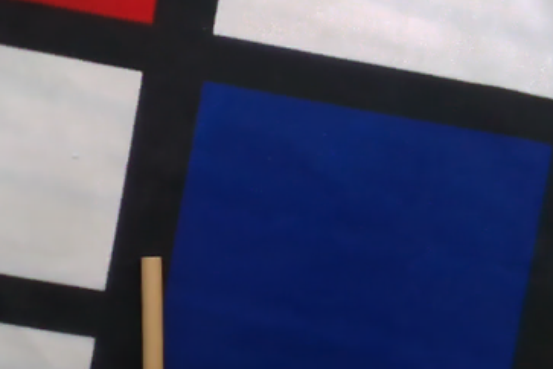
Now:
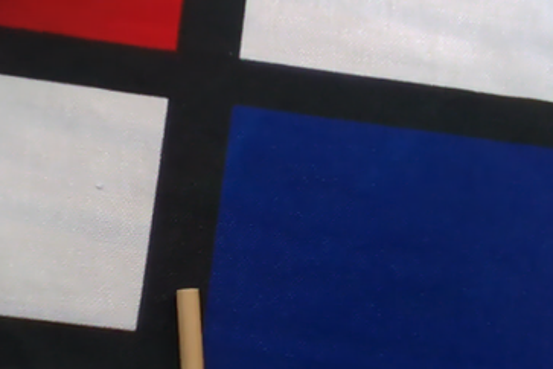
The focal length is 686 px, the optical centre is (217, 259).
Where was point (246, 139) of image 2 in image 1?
[214, 115]
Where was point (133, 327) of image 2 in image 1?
[102, 287]
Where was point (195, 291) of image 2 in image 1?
[158, 259]
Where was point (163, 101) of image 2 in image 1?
[138, 74]
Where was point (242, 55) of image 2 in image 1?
[216, 31]
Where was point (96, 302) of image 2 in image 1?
[70, 263]
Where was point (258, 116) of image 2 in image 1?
[227, 93]
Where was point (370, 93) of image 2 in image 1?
[337, 74]
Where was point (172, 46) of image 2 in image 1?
[149, 18]
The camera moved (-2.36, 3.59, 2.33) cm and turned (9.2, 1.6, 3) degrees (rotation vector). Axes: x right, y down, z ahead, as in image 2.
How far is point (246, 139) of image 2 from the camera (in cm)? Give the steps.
Match in image 1: (214, 115)
Lens distortion: small
Corrected for the turn = (214, 115) rotated by (-9.2, -1.6, -3) degrees = (191, 228)
Parallax in y = 228 − 139 = 89 px
Pixels from centre = 228 − 259 = -31 px
Depth = (focal length × move down − pixels from centre × move ahead) ÷ parallax = (686 × 3.59 − (-31) × 2.33) ÷ 89 = (2462.74 − (-72.23)) ÷ 89 = 2534.97 ÷ 89 = 28.5 cm
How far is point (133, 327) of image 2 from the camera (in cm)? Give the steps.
Match in image 1: (102, 287)
Lens distortion: small
Corrected for the turn = (102, 287) rotated by (-9.2, -1.6, -3) degrees = (84, 406)
Parallax in y = 406 − 327 = 79 px
Pixels from centre = 406 − 259 = 147 px
Depth = (focal length × move down − pixels from centre × move ahead) ÷ parallax = (686 × 3.59 − 147 × 2.33) ÷ 79 = (2462.74 − 342.51) ÷ 79 = 2120.23 ÷ 79 = 26.8 cm
